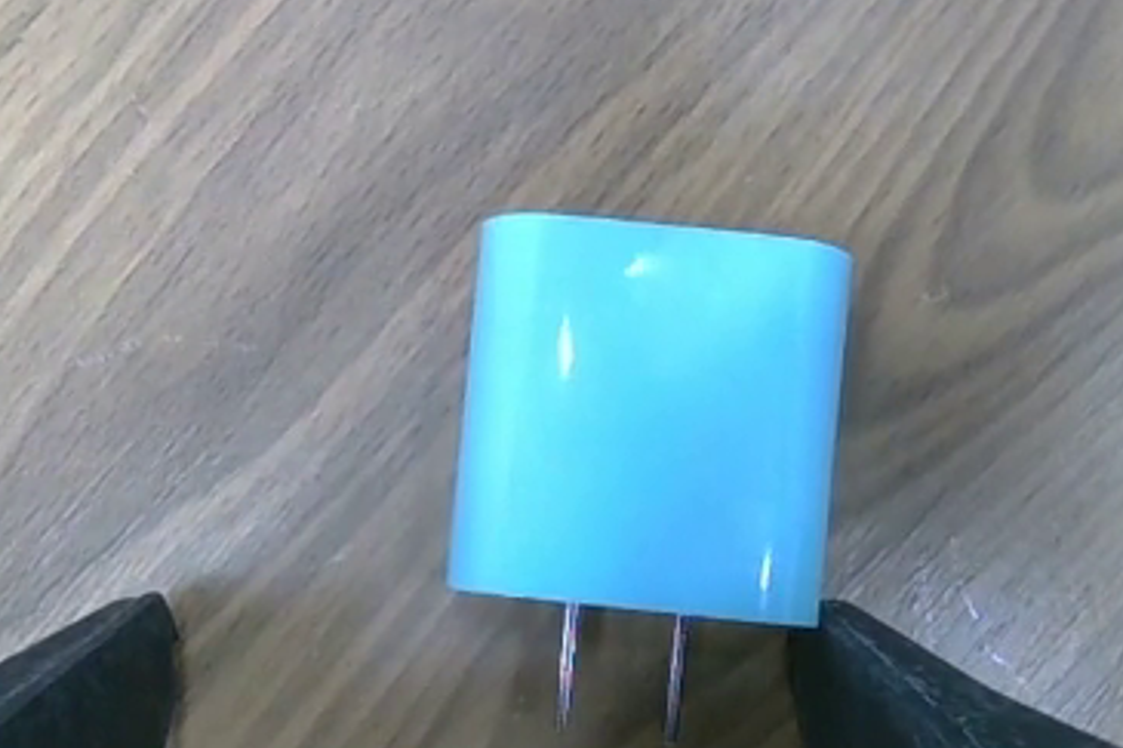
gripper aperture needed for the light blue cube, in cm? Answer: 4.0
